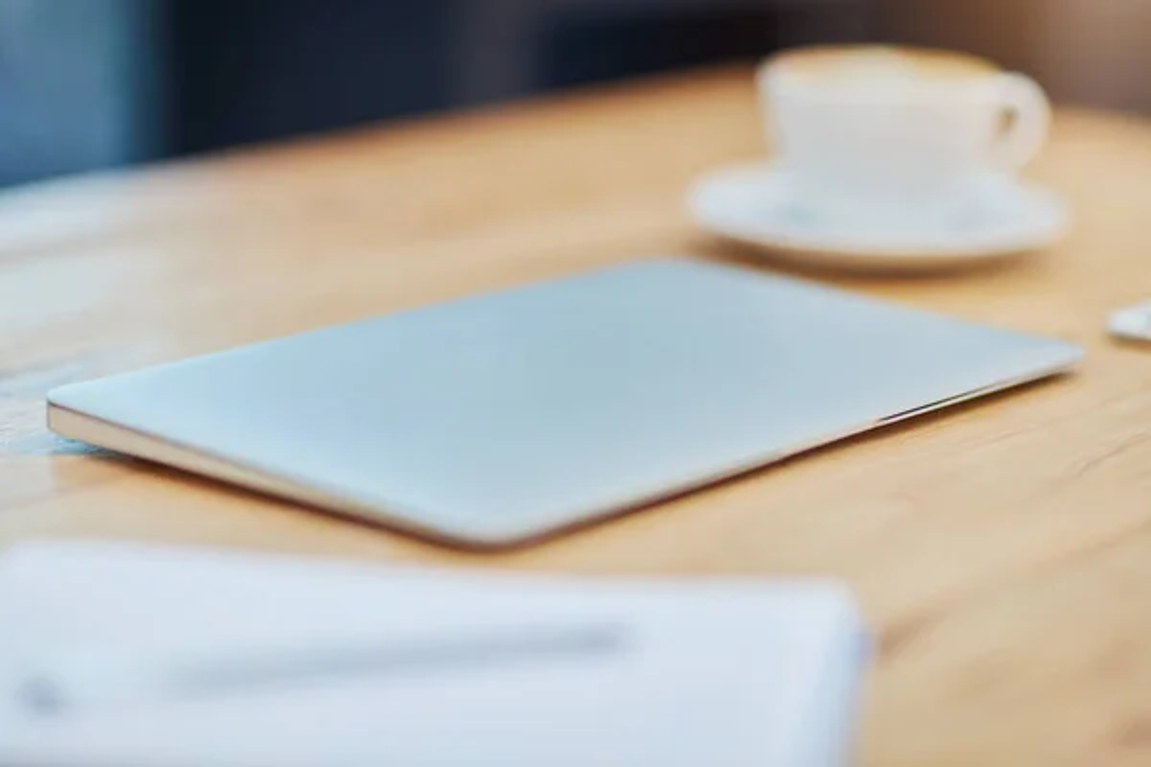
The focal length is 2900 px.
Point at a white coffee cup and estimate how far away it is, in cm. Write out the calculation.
Location: (896, 131)
Edges: (766, 123), (1046, 131)
Size in pixels = √((1046 - 766)² + (131 - 123)²) = 280 px
True size ≈ 12.0 cm
Depth = focal length · true size / size in pixels = 2900 · 12.0 / 280 = 124.3 cm
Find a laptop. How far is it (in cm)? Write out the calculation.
Location: (555, 395)
Edges: (64, 434), (1077, 349)
Size in pixels = √((1077 - 64)² + (434 - 349)²) = 1017 px
True size ≈ 34.0 cm
Depth = focal length · true size / size in pixels = 2900 · 34.0 / 1017 = 97.0 cm
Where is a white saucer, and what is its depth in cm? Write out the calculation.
Location: (877, 248)
Edges: (693, 213), (1065, 232)
Size in pixels = √((1065 - 693)² + (232 - 213)²) = 372 px
True size ≈ 15.7 cm
Depth = focal length · true size / size in pixels = 2900 · 15.7 / 372 = 122.4 cm
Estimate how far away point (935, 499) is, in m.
0.933
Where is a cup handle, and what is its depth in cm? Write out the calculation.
Location: (1021, 121)
Edges: (1015, 169), (1025, 75)
Size in pixels = √((1025 - 1015)² + (169 - 75)²) = 95 px
True size ≈ 4.1 cm
Depth = focal length · true size / size in pixels = 2900 · 4.1 / 95 = 125.2 cm
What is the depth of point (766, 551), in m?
0.890
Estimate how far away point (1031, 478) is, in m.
0.951
